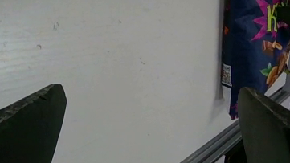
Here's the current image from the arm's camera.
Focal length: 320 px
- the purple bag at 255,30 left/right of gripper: right
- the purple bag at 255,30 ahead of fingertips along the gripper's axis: 22.0 centimetres
